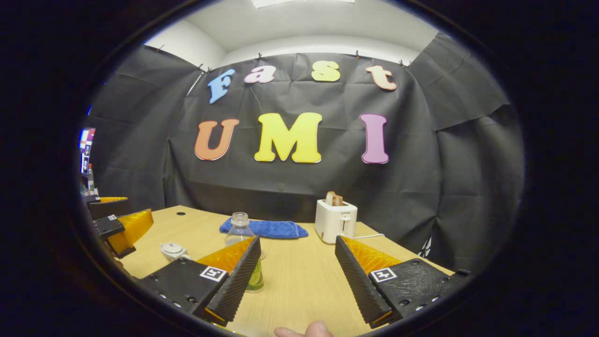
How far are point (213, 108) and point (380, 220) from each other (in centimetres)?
140.4

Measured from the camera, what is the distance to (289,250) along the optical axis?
1.488 feet

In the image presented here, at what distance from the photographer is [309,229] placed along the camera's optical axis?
673 millimetres

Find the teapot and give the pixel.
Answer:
(172, 251)

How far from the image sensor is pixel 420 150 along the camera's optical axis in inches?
24.73

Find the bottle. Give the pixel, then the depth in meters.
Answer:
[239,230], 0.214 meters

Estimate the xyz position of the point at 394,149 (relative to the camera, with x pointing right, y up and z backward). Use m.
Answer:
(0.492, 0.140, -0.678)

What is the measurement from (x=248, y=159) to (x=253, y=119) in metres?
0.291

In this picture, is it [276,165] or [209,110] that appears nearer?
[276,165]

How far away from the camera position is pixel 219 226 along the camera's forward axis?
1.915ft

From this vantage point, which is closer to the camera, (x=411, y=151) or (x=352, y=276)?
(x=352, y=276)

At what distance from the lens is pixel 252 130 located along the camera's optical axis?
2.736ft

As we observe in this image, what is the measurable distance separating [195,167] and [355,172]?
1004 mm

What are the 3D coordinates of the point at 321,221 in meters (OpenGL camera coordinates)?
(0.079, -0.223, -0.573)

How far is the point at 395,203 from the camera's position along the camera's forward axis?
25.61 inches

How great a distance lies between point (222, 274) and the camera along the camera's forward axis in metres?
0.061

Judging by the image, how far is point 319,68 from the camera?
2.880 ft

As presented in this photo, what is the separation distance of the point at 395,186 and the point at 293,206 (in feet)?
1.774

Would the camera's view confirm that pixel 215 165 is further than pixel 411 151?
Yes
